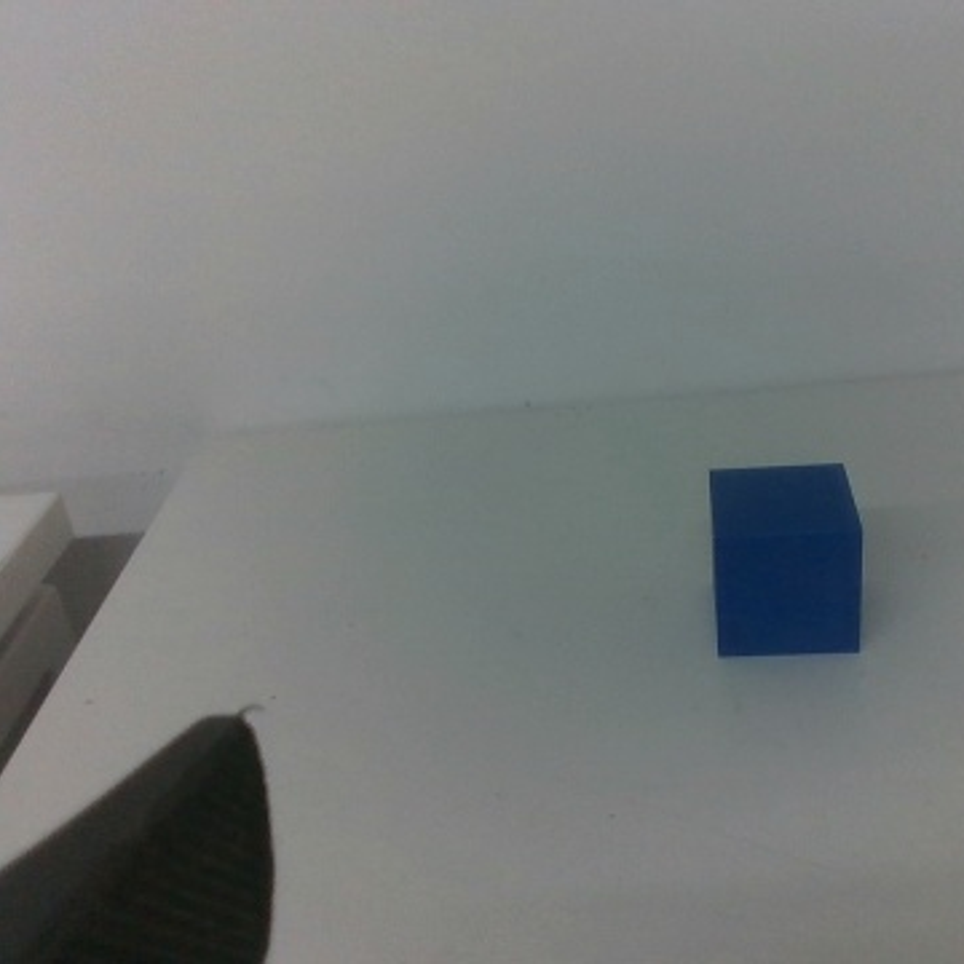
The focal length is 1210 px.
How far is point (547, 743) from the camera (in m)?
0.400
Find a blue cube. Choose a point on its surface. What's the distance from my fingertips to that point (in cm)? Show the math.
Where the fingertips would meet: at (648, 780), depth ≈ 11.9 cm
Blue cube: at (785, 512), depth ≈ 41.3 cm
Ahead = object depth - fingertip depth = 41.3 - 11.9 = 29.4 cm
Right of the fingertips ≈ 5.6 cm
Down from the fingertips ≈ -2.0 cm
Total distance = √(ahead² + right² + down²) = √(29.4² + 5.6² + (-2.0)²) = 30.0 cm
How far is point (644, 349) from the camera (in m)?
0.627
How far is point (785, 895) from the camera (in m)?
0.334
